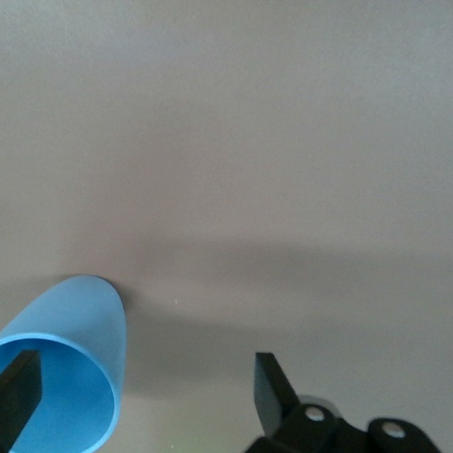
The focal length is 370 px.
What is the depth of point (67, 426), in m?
0.202
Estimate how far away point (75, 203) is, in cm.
26.4
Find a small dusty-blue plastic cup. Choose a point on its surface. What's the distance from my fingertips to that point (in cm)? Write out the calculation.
Where the fingertips would meet: at (150, 360), depth ≈ 16.4 cm
Small dusty-blue plastic cup: at (75, 325), depth ≈ 19.5 cm
Ahead = object depth − fingertip depth = 19.5 − 16.4 = 3.1 cm
Right of the fingertips ≈ -4.3 cm
Down from the fingertips ≈ -0.8 cm
Straight-line distance = √(ahead² + right² + down²) = √(3.1² + (-4.3)² + (-0.8)²) = 5.4 cm
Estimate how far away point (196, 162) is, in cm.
25.7
